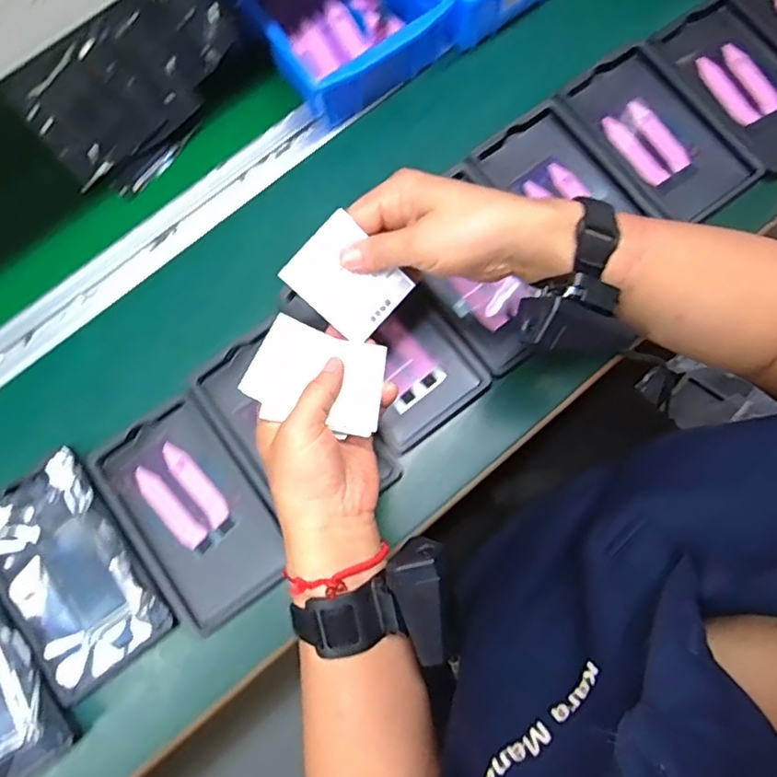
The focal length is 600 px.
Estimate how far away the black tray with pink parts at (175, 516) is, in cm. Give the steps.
Edges: (132, 427), (251, 603)
Real size ~ 16.0 cm
Apparent size = sqrt((251 - 132)**2 + (603 - 427)**2) = 212 px
Depth = focal length * real size / apparent size = 600 * 16.0 / 212 = 45.3 cm
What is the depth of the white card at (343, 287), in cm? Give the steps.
Edges: (306, 242), (388, 317)
Real size ~ 7.1 cm
Apparent size = sqrt((388 - 306)**2 + (317 - 242)**2) = 111 px
Depth = focal length * real size / apparent size = 600 * 7.1 / 111 = 38.4 cm
